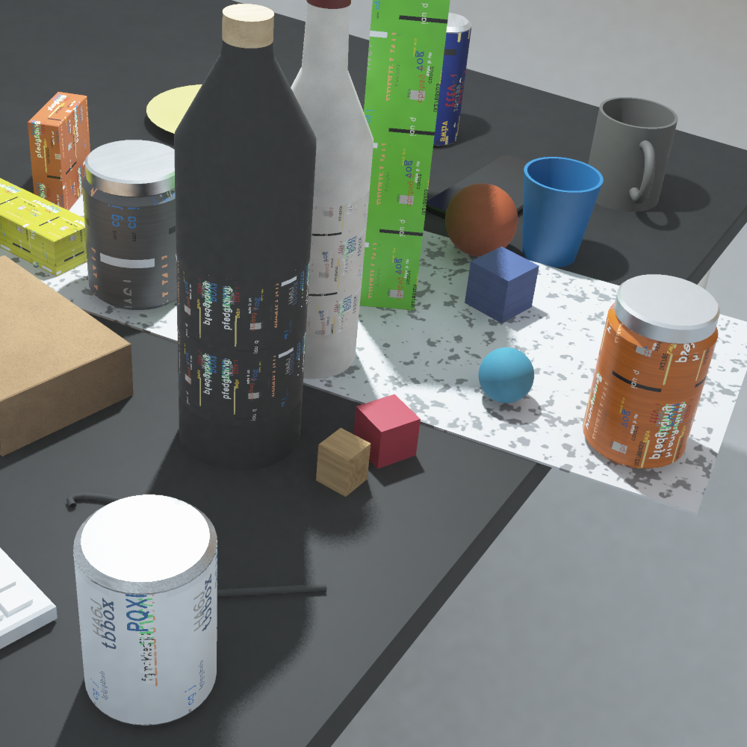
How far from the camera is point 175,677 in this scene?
647mm

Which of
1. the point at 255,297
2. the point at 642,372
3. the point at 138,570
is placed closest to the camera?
the point at 138,570

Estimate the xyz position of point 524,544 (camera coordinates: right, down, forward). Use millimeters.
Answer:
(238, 268, 1903)

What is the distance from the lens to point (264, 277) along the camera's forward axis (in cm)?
76.3

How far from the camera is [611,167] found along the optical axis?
120.8cm

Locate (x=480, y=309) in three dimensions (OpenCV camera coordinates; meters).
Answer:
(0.092, -0.055, 1.043)

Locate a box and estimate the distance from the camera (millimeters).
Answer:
(60, 149), 1085 millimeters

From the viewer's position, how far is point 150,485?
830 millimetres

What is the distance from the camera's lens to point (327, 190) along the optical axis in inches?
33.47

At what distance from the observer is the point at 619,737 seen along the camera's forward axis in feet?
5.28

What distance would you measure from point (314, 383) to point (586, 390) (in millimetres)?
216

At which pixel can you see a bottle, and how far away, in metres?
[243,252], 0.750 metres

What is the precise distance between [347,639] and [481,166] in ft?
2.26

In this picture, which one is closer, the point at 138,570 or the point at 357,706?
the point at 138,570

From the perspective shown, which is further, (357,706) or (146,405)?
(146,405)

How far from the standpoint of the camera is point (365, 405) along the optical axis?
86.8 cm

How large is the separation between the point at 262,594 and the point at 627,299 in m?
0.32

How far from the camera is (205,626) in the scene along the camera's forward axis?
0.65 metres

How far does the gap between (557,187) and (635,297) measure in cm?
32.1
